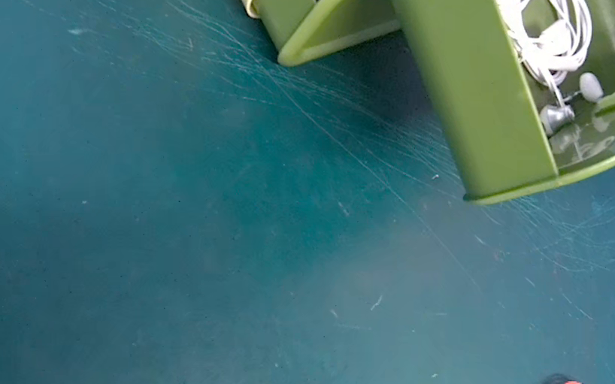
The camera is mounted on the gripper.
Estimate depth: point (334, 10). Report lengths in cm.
24 centimeters
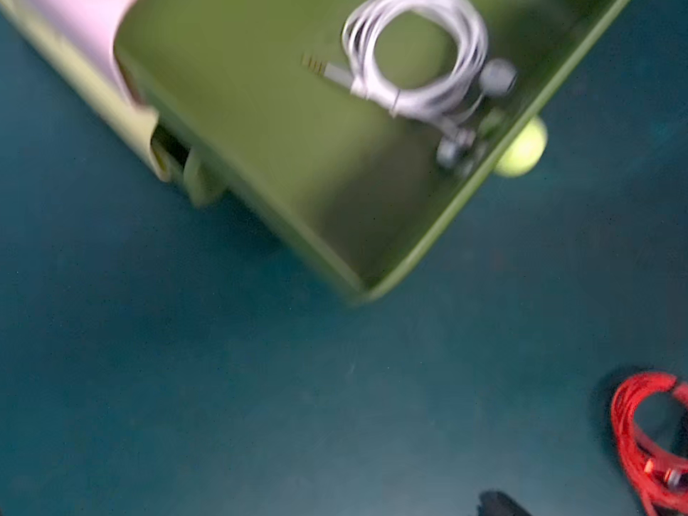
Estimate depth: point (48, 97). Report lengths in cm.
30 centimeters
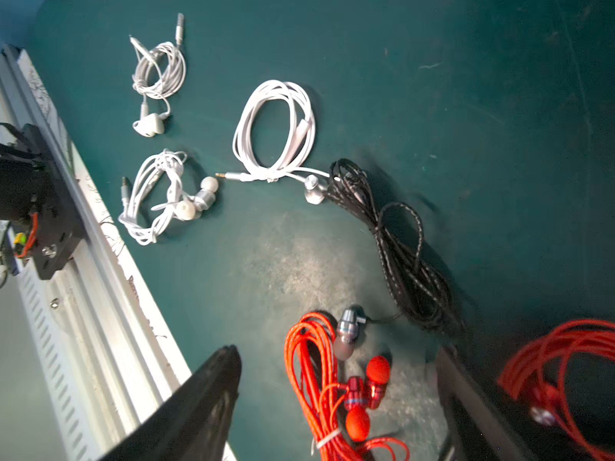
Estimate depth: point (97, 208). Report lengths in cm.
29 centimeters
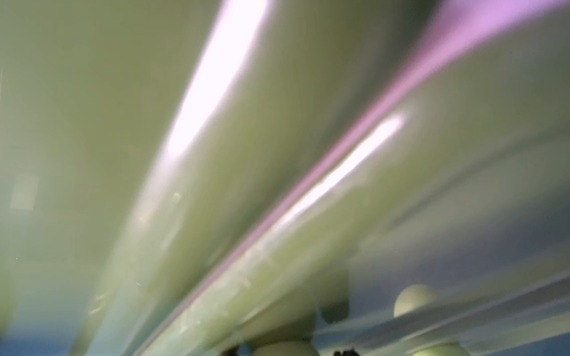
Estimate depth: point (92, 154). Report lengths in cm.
4 centimeters
